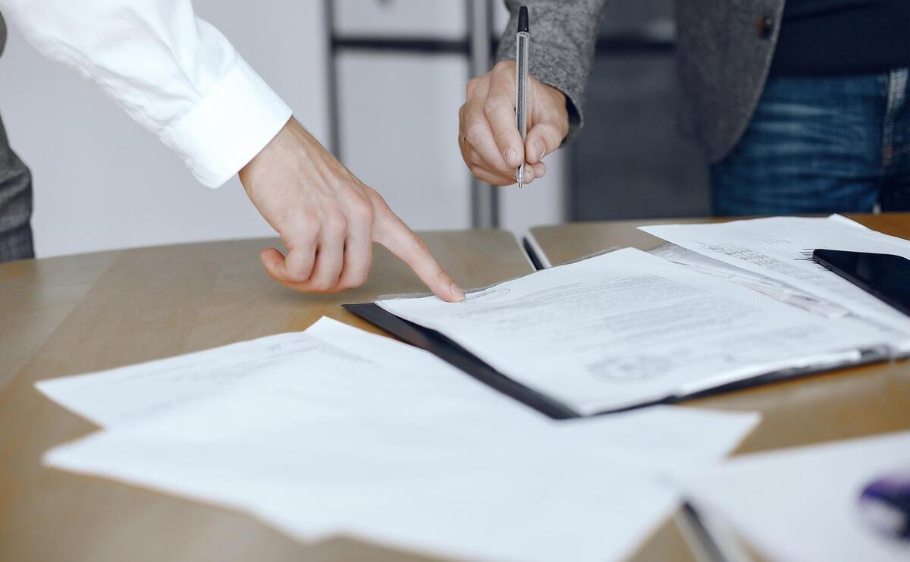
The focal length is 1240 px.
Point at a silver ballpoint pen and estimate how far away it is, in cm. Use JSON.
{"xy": [520, 80], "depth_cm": 102.4}
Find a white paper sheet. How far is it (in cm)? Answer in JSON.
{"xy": [632, 332], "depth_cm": 76.5}
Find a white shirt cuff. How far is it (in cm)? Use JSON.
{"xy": [227, 126], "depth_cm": 88.2}
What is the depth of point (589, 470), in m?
0.616
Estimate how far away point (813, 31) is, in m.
1.336
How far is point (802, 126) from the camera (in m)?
1.389
